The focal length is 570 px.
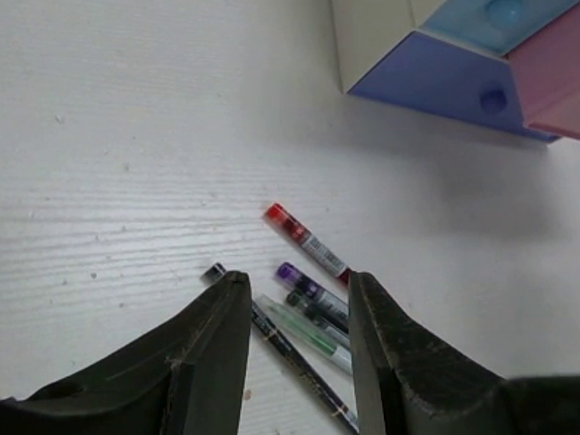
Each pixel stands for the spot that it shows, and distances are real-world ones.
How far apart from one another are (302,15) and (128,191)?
19.6cm

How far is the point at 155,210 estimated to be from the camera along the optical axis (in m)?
0.31

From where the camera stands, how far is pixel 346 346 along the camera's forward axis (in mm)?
332

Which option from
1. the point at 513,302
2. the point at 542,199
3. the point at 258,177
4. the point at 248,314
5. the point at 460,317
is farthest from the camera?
the point at 542,199

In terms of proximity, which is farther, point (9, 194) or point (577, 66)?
point (577, 66)

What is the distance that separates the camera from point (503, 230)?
1.447ft

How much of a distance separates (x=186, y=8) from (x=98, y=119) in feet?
0.34

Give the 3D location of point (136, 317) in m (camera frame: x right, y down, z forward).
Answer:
(-0.075, 0.049, 0.286)

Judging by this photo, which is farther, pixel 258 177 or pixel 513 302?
pixel 513 302

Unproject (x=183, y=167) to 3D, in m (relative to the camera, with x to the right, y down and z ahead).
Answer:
(-0.060, -0.028, 0.327)

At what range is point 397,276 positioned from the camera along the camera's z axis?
37.4 cm

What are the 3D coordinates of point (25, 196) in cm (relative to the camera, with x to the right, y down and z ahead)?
(-12.7, -1.0, 28.2)

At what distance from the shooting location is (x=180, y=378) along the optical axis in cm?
8.1

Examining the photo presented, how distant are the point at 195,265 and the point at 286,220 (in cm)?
6.2

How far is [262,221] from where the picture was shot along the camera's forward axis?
340 mm

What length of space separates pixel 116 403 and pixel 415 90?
0.38 metres

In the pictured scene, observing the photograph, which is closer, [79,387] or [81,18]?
[79,387]

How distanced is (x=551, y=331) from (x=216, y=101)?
0.30m

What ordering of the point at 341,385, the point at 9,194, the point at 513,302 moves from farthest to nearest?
1. the point at 513,302
2. the point at 341,385
3. the point at 9,194

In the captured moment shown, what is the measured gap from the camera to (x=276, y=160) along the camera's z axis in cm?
36.0

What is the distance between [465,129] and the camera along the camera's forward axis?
460mm

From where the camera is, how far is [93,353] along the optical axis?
0.890 feet

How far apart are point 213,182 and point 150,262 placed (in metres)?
0.06
